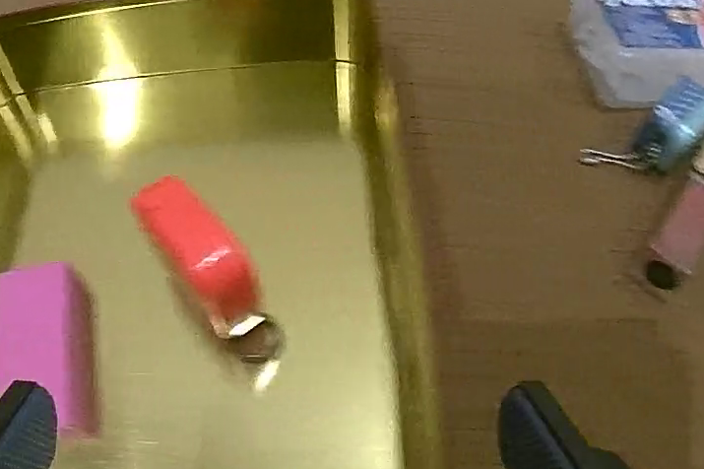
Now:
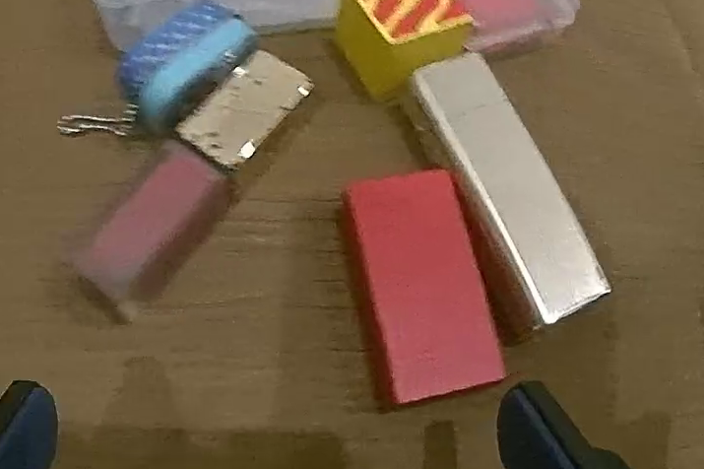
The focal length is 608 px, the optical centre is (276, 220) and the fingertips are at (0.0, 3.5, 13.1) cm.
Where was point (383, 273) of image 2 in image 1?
out of view
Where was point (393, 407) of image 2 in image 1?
out of view
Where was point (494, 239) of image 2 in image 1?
out of view
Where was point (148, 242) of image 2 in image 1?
[696, 242]
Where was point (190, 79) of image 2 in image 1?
[698, 133]
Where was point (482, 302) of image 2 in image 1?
out of view
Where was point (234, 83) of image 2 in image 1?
out of view
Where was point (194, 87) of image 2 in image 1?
[700, 138]
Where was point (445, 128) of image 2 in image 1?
out of view
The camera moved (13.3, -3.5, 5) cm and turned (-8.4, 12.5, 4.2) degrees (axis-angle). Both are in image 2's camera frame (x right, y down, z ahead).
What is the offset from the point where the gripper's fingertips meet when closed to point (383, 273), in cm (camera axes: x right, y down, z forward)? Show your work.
Same point in image 1: out of view, so can't triangulate
Estimated depth ≈ 14.4 cm
Right of the camera = (x − centre x) × depth ÷ focal length = (383 − 276) × 14.4 ÷ 608 = 2.5 cm
Down from the camera = (y − centre y) × depth ÷ focal length = (273 − 220) × 14.4 ÷ 608 = 1.3 cm
From the fingertips = (right, down, depth) − fingertips = (2.5, 1.3, 14.4) − (0.0, 3.5, 13.1) = (2.5, -2.2, 1.3) cm
Between the fingers? no
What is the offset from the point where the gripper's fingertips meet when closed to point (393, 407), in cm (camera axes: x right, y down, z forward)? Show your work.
Same point in image 1: out of view, so can't triangulate
Estimated depth ≈ 13.7 cm
Right of the camera ≈ 2.8 cm
Down from the camera ≈ 4.4 cm
From the fingertips = (right, down, depth) − fingertips = (2.8, 4.4, 13.7) − (0.0, 3.5, 13.1) = (2.8, 0.9, 0.6) cm
Between the fingers? maybe
